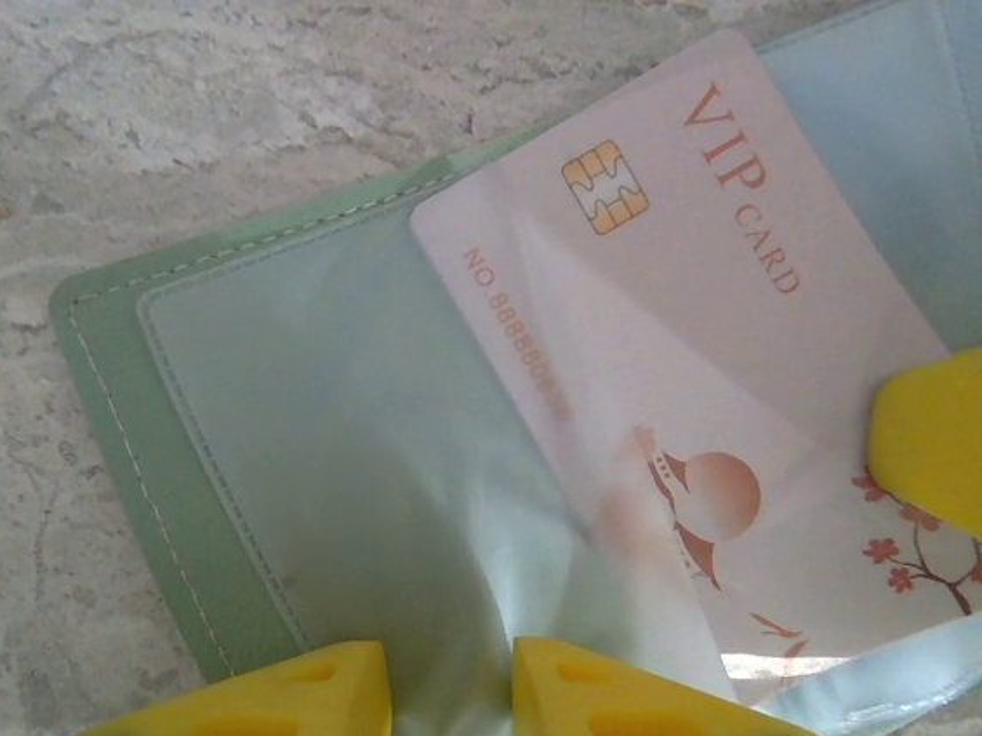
**Question:** Sideways, where's the pink VIP credit card near (687,347) compared to the fingertips? Use a full sentence.
**Answer:** To be in line with the pink VIP credit card near (687,347), the fingertips should slide 3.4cm right.

**Question:** Give the lateral move that would center the gripper on the sage-green card holder near (131,401). Use a full sentence.
**Answer:** The horizontal offset in the image from the tool tip to the sage-green card holder near (131,401) is 4.2cm left.

**Question:** wrist camera: gripper needs up or down to point at the pink VIP credit card near (687,347)? Use a full sentence.
**Answer:** As shown by the wrist cam, the gripper reaches the pink VIP credit card near (687,347) in aim by moving up.

